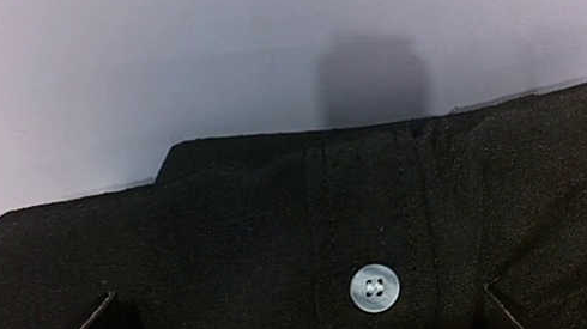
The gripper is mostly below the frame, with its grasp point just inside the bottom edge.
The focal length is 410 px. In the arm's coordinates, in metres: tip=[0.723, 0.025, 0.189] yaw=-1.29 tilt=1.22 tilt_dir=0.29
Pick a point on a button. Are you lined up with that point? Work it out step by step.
Button: at (374, 288)
Where the gripper would land, going straight down: (297, 320)
Gap right in the image ≈ 0.018 m
Gap up in the image ≈ 0.005 m
Image right, in the arm's axes = (cos(yaw), sin(yaw)) = (cos(-1.29), sin(-1.29)) = (0.277, -0.961)
Image up, in the arm's axes = (-sin(yaw), cos(yaw)) = (0.961, 0.277)
Move = gap right × image right + gap up × image up = 0.018 × (0.277, -0.961) + 0.005 × (0.961, 0.277) = (0.010, -0.016) m
New position = tip + move = (0.723, 0.025) + (0.010, -0.016) = (0.733, 0.009) m
Length of the move = √(0.010² + (-0.016)²) = 0.019 m
Lined up (within 0.02 m)? 0.019 < 0.02, so yes
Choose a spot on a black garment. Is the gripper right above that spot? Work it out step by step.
Black garment: at (207, 243)
Where the gripper would land, going straight down: (297, 320)
Gap right in the image ≈ -0.024 m
Gap up in the image ≈ 0.021 m
Image right, in the arm's axes = (cos(yaw), sin(yaw)) = (cos(-1.29), sin(-1.29)) = (0.277, -0.961)
Image up, in the arm's axes = (-sin(yaw), cos(yaw)) = (0.961, 0.277)
Move = gap right × image right + gap up × image up = -0.024 × (0.277, -0.961) + 0.021 × (0.961, 0.277) = (0.014, 0.029) m
New position = tip + move = (0.723, 0.025) + (0.014, 0.029) = (0.737, 0.054) m
Length of the move = √(0.014² + 0.029²) = 0.032 m
Lined up (within 0.02 m)? 0.032 ≥ 0.02, so no
